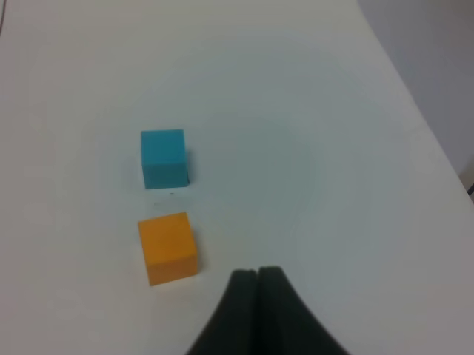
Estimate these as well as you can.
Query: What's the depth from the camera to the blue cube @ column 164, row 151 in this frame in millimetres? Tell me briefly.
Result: Looks like 418 mm.
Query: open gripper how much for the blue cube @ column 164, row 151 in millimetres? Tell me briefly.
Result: About 39 mm.
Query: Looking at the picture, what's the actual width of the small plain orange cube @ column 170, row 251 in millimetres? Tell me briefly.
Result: It's about 40 mm across.
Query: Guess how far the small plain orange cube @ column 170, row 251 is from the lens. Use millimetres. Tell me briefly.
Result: Looks like 353 mm.
